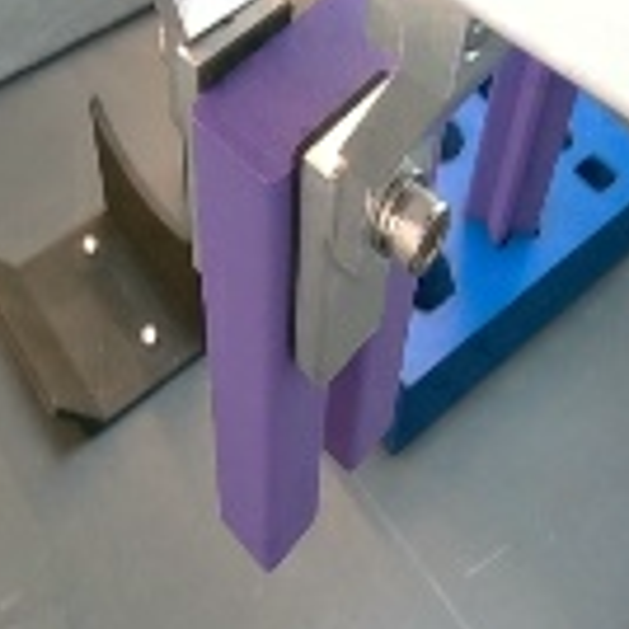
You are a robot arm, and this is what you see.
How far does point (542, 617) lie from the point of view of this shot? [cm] roughly 38.5cm
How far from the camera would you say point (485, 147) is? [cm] roughly 43.6cm
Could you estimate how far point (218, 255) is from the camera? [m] roughly 0.140m
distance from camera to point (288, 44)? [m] roughly 0.139m
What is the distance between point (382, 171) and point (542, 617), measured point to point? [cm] roughly 32.1cm
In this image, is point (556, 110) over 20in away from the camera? no
